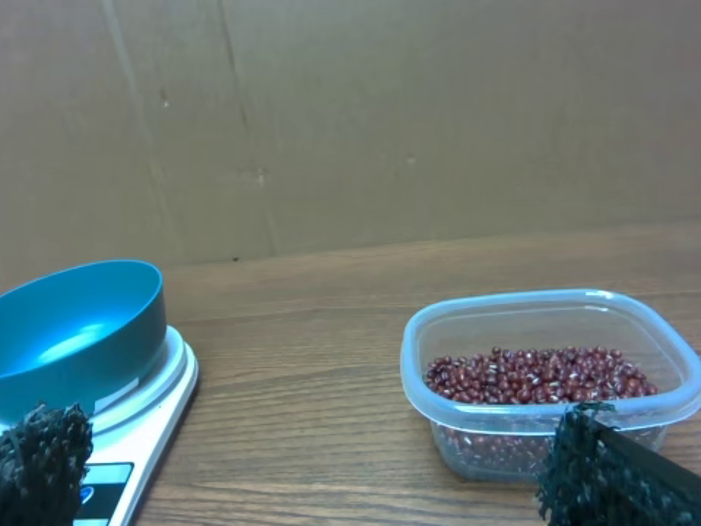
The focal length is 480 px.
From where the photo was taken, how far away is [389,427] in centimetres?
34.5

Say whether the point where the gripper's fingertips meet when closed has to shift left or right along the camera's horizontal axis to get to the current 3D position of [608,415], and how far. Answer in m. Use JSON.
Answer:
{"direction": "right", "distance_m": 0.132}

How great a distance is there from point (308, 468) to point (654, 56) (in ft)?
1.74

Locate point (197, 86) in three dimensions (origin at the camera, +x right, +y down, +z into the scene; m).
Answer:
(-0.183, -0.211, 0.557)

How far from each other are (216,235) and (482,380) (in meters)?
0.44

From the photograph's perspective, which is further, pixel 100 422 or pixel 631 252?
pixel 631 252

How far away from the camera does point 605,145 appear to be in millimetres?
552

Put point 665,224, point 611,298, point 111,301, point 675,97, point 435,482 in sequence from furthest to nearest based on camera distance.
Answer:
1. point 665,224
2. point 675,97
3. point 111,301
4. point 611,298
5. point 435,482

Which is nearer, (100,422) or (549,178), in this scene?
(100,422)

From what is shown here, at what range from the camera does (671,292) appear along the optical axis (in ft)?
1.47

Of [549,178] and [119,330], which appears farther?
[549,178]

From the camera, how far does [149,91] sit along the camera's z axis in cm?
56.3

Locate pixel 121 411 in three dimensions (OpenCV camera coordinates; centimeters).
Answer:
(-16.9, 11.0, 34.1)

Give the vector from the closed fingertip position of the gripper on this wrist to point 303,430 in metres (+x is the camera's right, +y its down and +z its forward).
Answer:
(-0.030, 0.090, 0.258)

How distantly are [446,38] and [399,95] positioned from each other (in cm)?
7.5

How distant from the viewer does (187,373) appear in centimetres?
39.5

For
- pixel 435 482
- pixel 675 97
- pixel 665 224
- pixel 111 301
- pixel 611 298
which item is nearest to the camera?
pixel 435 482

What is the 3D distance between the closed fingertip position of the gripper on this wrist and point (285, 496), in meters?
0.24

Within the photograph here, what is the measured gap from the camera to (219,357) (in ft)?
1.48

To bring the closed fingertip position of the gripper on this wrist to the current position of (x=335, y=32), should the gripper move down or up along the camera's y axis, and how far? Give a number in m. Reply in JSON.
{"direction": "up", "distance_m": 0.288}

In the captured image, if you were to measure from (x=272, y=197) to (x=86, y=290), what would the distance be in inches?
10.26

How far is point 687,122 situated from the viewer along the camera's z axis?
0.54 metres

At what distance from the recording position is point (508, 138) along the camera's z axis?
1.827 ft

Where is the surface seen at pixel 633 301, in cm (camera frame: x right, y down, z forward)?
(18.3, 2.5, 31.6)

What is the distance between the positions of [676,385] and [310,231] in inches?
17.57

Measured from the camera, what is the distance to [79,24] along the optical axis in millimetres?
534

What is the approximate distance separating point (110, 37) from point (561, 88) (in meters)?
0.52
